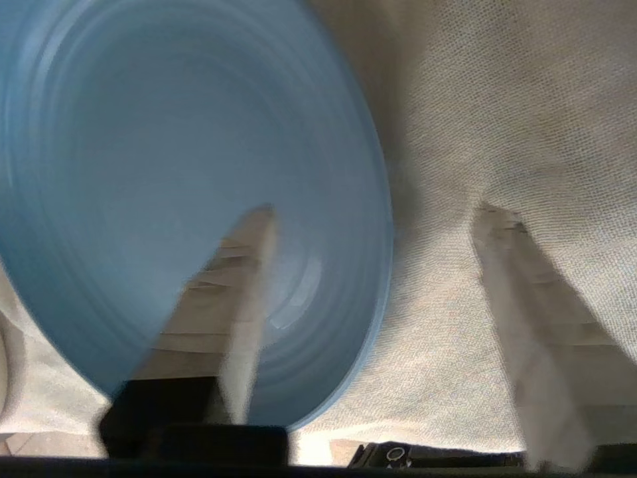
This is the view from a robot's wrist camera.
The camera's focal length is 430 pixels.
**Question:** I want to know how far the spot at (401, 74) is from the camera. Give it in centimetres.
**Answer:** 12.5 cm, roughly.

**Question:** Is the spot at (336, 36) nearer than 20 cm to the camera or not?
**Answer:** Yes.

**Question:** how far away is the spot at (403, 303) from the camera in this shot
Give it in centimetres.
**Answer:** The camera is 15.0 cm from the spot at (403, 303).

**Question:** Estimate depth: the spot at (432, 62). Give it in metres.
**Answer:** It's roughly 0.119 m from the lens.

